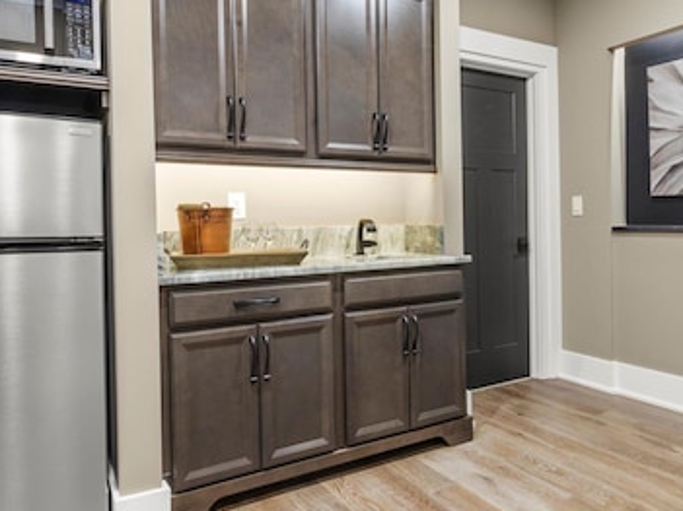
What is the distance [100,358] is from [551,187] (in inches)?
117

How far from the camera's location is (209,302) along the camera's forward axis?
7.67 ft

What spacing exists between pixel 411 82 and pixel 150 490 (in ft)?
7.07

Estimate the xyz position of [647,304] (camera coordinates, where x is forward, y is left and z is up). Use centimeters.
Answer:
(338, -191, -31)

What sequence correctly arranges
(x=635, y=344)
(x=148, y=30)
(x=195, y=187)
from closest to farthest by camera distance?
(x=148, y=30) < (x=195, y=187) < (x=635, y=344)

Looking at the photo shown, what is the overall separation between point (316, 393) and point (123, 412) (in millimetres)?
752

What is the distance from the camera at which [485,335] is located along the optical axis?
12.6 feet

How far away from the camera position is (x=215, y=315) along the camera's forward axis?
235 centimetres

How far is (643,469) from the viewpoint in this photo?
8.20ft

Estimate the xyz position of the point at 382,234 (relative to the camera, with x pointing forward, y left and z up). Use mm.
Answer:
(3298, -248, 126)

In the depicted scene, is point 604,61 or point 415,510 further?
point 604,61

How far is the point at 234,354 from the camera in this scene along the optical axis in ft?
7.85

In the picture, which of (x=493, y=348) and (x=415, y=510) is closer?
(x=415, y=510)

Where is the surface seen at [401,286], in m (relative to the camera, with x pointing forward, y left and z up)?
(2.75, -0.30, -0.15)

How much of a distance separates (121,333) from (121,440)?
14.8 inches

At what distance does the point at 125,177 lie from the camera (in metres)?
2.18

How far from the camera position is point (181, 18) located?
95.7 inches

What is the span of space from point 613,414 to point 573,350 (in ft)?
2.46

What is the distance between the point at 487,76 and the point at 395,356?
212 cm

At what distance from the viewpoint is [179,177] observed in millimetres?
2818

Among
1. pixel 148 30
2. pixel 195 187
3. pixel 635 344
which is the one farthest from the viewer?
pixel 635 344

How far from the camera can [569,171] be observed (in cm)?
381

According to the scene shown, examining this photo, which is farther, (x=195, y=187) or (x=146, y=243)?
(x=195, y=187)
